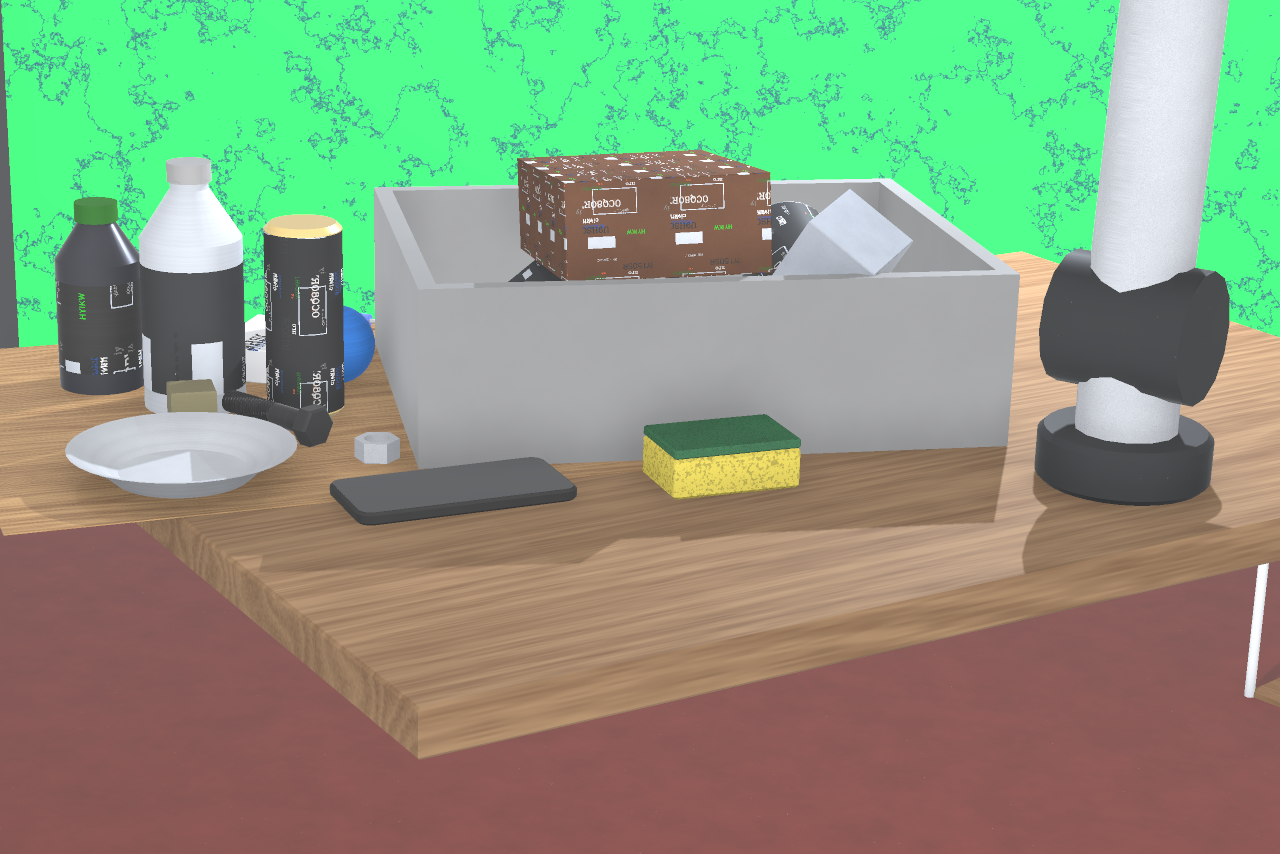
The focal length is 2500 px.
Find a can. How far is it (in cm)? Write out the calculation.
Location: (304, 311)
Endpoints: (302, 214), (304, 406)
Apparent size = √((304 − 302)² + (406 − 214)²) = 192 px
Actual size ≈ 13.0 cm
Distance from the camera = focal length × actual size ÷ apparent size = 2500 × 13.0 ÷ 192 = 169.3 cm
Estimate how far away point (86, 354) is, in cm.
174.7
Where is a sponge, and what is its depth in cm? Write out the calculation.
Location: (721, 456)
Endpoints: (643, 463), (799, 449)
Apparent size = √((799 − 643)² + (463 − 449)²) = 157 px
Actual size ≈ 10.0 cm
Distance from the camera = focal length × actual size ÷ apparent size = 2500 × 10.0 ÷ 157 = 159.2 cm
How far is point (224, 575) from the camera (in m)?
1.47
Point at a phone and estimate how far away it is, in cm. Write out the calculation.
Location: (451, 490)
Endpoints: (340, 504), (565, 477)
Apparent size = √((565 − 340)² + (504 − 477)²) = 227 px
Actual size ≈ 14.6 cm
Distance from the camera = focal length × actual size ÷ apparent size = 2500 × 14.6 ÷ 227 = 160.8 cm
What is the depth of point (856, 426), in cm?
167.2
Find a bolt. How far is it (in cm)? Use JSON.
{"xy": [295, 420], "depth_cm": 165.5}
